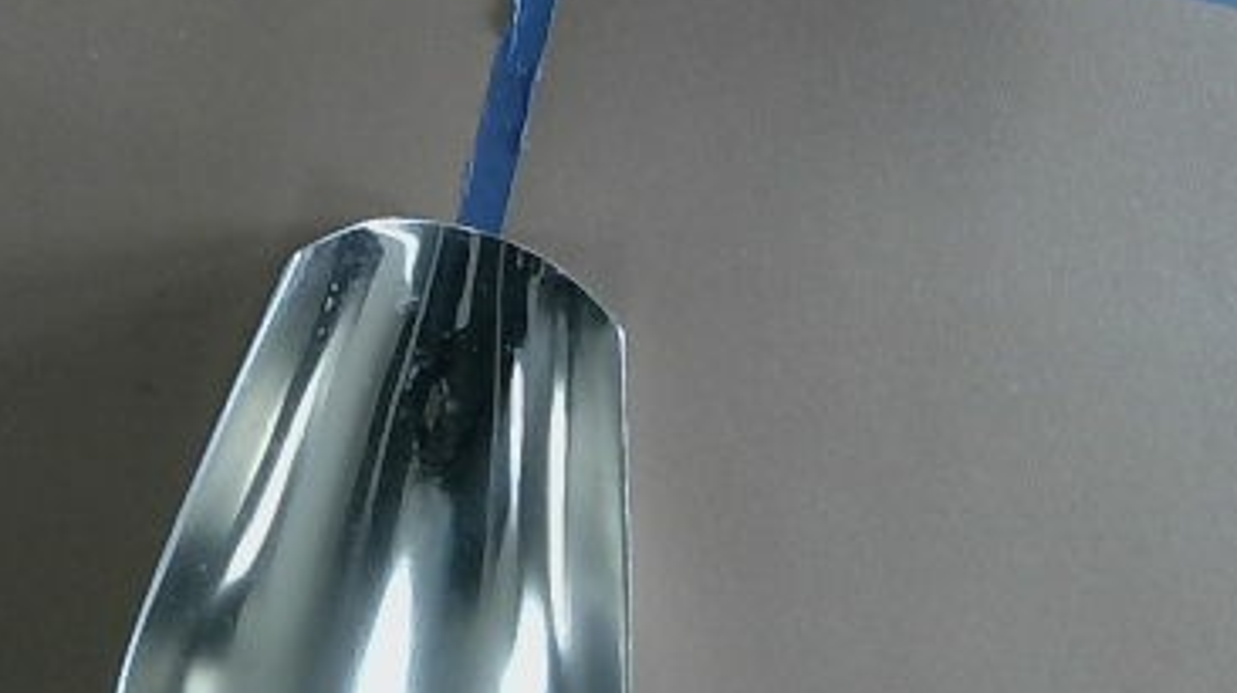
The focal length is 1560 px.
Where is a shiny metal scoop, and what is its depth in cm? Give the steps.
Pixel: (373, 677)
Edge pixels: (169, 546), (624, 688)
Apparent size = √((624 - 169)² + (688 - 546)²) = 477 px
Physical size ≈ 9.6 cm
Distance from the camera = focal length × physical size / apparent size = 1560 × 9.6 / 477 = 31.4 cm
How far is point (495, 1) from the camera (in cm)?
34.0
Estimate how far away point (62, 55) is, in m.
0.34
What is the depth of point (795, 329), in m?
0.34
